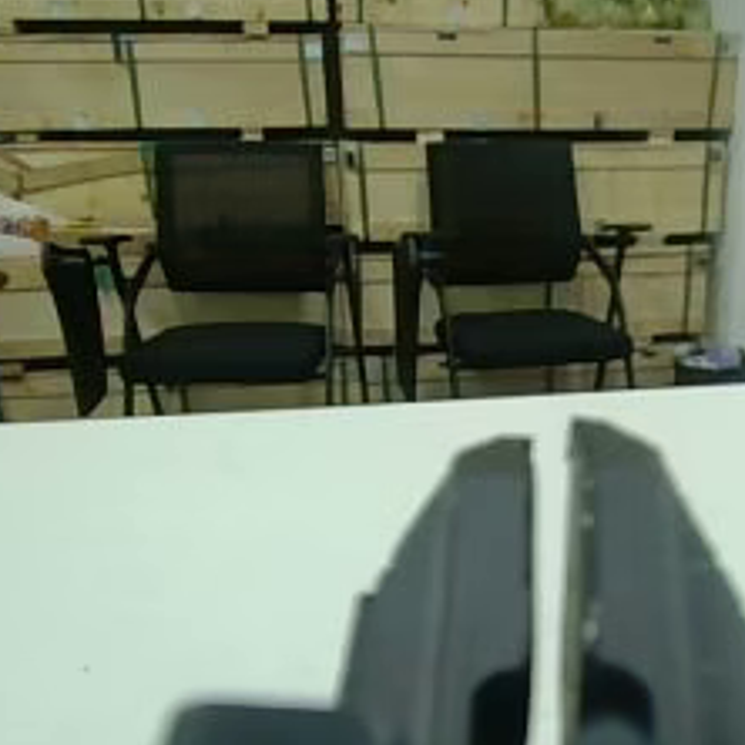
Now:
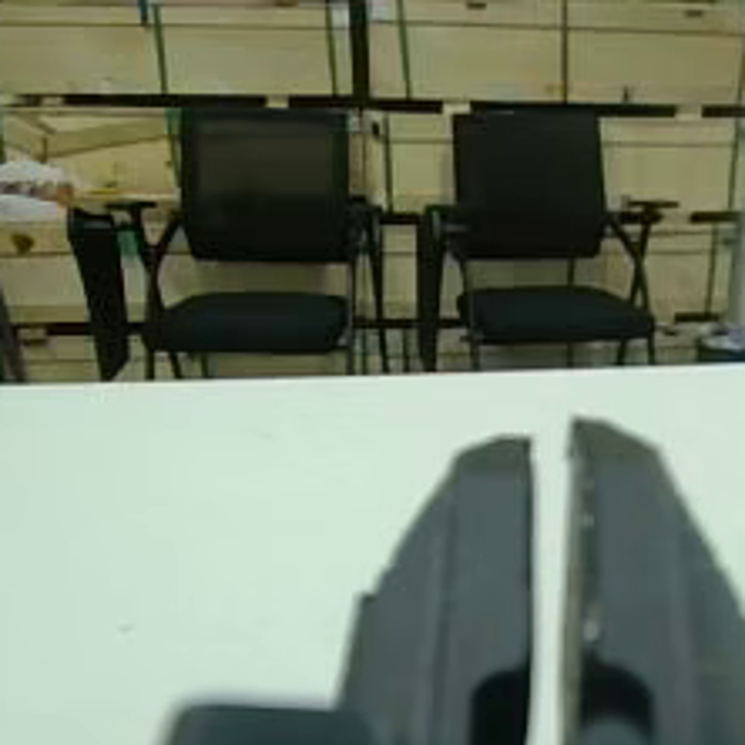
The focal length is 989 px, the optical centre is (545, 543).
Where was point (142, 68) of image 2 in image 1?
[116, 104]
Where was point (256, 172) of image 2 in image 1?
[232, 204]
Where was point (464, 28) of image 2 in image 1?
[436, 58]
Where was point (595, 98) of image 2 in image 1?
[567, 125]
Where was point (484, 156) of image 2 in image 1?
[459, 183]
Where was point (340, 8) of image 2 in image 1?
[313, 41]
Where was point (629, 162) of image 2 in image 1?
[602, 187]
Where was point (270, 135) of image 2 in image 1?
[245, 167]
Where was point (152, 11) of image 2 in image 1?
[126, 47]
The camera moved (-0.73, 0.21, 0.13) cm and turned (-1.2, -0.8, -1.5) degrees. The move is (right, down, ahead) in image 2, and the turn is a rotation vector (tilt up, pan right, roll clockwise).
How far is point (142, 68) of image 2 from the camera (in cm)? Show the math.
In image 1: (116, 104)
Lens distortion: small
With the camera's turn undone = (116, 104) rotated by (1.2, 0.8, 1.5) degrees = (140, 71)
Disparity in y = 71 - 68 = 3 px, too small to triangulate
Depth ≈ 259.0 cm
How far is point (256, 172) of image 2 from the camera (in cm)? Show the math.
In image 1: (232, 204)
Lens distortion: small
With the camera's turn undone = (232, 204) rotated by (1.2, 0.8, 1.5) degrees = (254, 174)
Disparity in x = 254 - 256 = -2 px, too small to triangulate
Depth ≈ 235.7 cm
